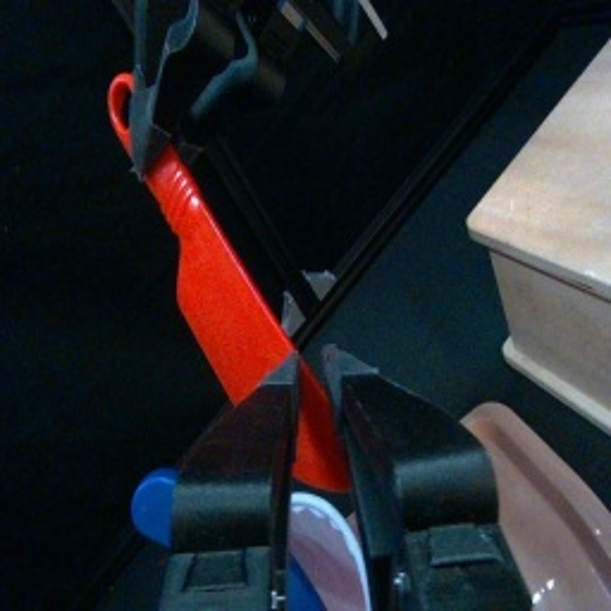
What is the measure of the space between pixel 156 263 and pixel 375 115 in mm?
257

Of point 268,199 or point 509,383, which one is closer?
point 509,383

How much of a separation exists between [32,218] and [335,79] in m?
0.29

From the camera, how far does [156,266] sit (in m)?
0.35

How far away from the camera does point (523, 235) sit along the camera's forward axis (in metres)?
0.20

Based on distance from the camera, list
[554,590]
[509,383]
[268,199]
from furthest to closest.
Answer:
[268,199], [509,383], [554,590]

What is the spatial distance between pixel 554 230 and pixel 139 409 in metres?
0.37

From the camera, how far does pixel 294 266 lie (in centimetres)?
40.2

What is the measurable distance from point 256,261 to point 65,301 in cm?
17.7

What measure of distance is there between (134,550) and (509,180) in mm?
454

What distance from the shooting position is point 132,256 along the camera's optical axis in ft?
1.12

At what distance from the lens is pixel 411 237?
1.376 feet

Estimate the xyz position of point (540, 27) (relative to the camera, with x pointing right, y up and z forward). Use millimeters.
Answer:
(294, 264, 464)

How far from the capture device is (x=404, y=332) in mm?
357

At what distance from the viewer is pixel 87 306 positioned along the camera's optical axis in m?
0.34

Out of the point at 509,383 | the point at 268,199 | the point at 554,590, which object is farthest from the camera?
the point at 268,199

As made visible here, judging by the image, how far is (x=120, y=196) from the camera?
0.33m

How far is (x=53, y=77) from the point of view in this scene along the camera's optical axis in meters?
0.28

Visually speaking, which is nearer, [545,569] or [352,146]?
[545,569]

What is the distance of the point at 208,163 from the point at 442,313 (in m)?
0.24

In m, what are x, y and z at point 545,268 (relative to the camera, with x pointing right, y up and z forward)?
(0.122, 0.015, 0.189)

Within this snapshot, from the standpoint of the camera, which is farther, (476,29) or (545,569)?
(476,29)

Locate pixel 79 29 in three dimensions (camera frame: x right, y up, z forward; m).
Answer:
(-0.173, 0.159, 0.283)
